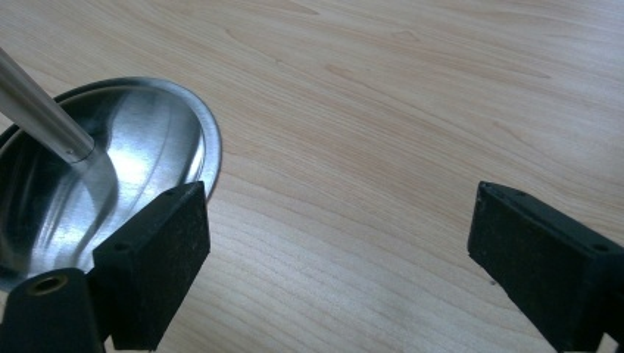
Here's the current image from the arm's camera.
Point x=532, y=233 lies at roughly 0.074 m from the camera.
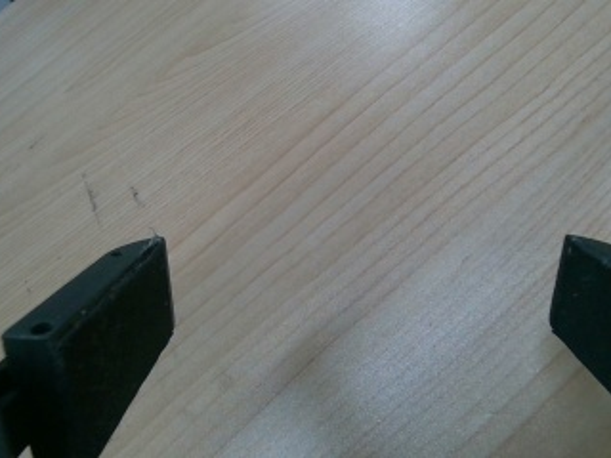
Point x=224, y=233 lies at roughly 0.163 m from the camera.
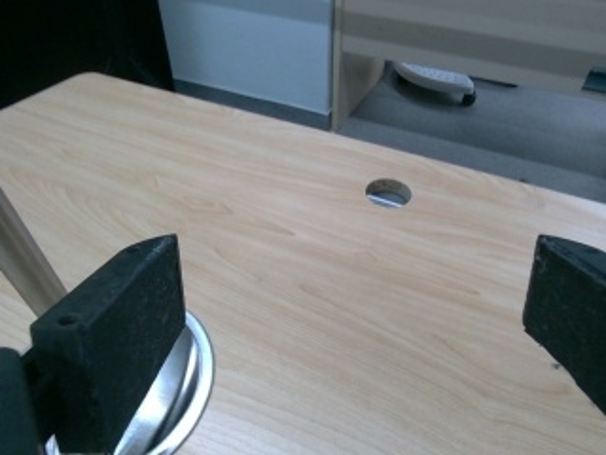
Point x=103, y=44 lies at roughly 1.534 m from the camera.
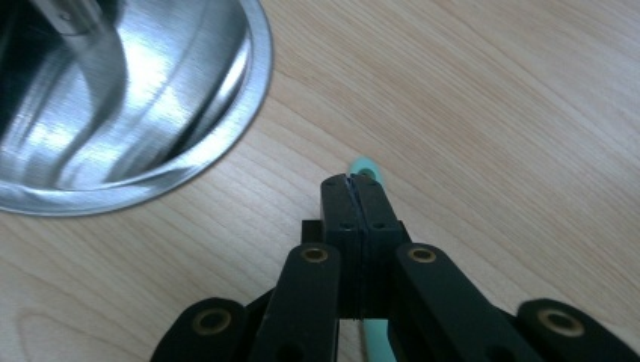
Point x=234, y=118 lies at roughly 0.139 m from the camera.
